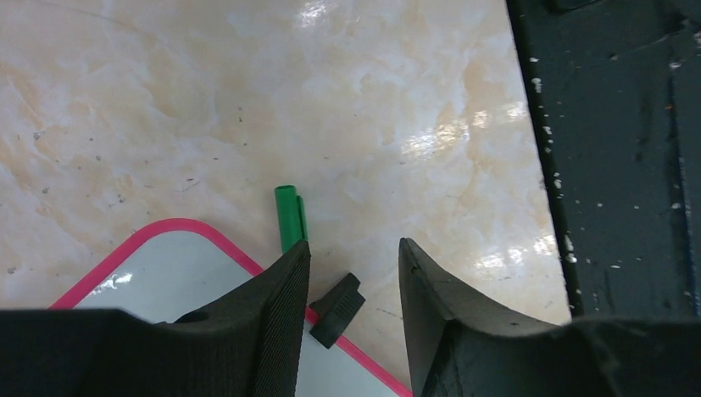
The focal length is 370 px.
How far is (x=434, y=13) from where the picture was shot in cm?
17.5

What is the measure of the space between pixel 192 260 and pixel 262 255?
0.157 ft

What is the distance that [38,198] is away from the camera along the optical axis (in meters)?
0.202

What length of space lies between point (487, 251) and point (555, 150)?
65mm

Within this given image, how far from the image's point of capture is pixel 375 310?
0.711ft

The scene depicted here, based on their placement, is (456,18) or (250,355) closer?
(250,355)

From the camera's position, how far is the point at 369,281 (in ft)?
0.696

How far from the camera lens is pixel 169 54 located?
0.182 m

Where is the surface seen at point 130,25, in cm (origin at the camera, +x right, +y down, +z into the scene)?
(-10.7, -8.5, 17.8)

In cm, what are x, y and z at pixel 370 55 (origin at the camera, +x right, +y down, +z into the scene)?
(1.0, -7.0, 18.1)

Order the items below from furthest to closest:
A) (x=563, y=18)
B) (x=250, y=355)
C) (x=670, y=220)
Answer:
(x=670, y=220) > (x=563, y=18) > (x=250, y=355)

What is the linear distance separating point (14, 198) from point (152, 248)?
0.111 m

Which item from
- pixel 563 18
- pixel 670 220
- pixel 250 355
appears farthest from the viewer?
pixel 670 220

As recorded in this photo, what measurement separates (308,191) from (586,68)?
153 mm

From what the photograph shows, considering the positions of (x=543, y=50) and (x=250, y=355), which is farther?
(x=543, y=50)

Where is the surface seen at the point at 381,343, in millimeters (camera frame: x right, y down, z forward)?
(19, 88, 222)

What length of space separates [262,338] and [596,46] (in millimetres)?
200

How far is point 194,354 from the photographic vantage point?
4.4cm

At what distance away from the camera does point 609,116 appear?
184 millimetres

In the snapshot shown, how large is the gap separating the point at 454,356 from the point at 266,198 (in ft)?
0.507

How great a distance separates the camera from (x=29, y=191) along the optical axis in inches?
7.91

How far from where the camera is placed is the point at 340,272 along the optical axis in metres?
0.211

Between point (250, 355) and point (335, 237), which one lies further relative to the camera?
point (335, 237)
